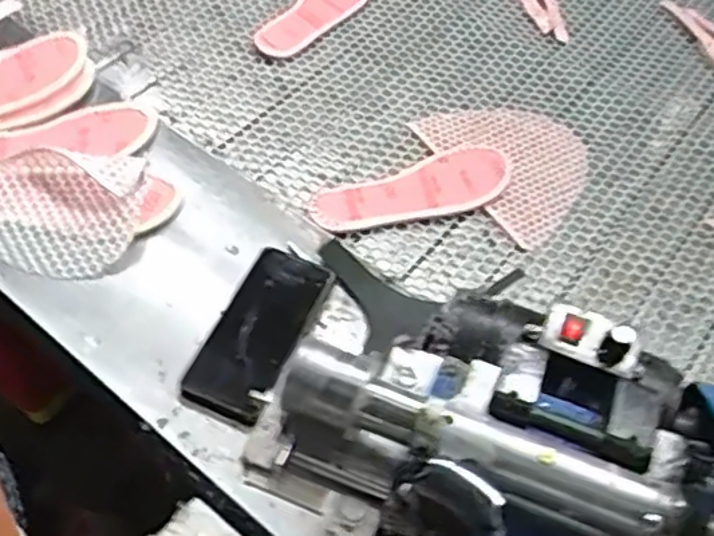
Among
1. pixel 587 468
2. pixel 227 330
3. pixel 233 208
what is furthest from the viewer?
pixel 233 208

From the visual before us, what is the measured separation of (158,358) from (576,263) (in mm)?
428

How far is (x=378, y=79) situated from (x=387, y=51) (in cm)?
6.3

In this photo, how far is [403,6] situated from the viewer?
3.398ft

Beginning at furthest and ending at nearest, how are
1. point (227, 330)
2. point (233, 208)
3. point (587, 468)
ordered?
point (233, 208) → point (227, 330) → point (587, 468)

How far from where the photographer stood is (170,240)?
2.436ft

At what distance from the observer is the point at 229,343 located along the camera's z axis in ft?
2.214

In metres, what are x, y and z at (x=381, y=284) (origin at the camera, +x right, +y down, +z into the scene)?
(0.022, 0.016, 0.721)

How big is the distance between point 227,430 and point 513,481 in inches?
12.22

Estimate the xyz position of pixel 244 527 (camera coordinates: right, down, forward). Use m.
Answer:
(-0.087, 0.200, 0.596)

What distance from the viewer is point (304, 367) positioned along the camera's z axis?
1.328 feet

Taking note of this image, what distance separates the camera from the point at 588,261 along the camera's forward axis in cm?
79.8

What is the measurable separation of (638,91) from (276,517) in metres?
0.689

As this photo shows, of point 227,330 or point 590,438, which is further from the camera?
point 227,330

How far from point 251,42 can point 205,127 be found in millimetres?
156

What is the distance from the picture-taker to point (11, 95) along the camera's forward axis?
2.819 ft

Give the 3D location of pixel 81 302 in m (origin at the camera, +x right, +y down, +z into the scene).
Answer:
(-0.250, 0.031, 0.692)

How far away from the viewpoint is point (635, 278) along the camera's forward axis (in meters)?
0.786

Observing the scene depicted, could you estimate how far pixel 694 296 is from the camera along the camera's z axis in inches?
30.72

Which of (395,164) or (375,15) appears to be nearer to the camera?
(395,164)

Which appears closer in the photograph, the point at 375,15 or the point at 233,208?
the point at 233,208

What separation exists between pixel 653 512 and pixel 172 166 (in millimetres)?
564

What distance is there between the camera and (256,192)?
0.787 meters
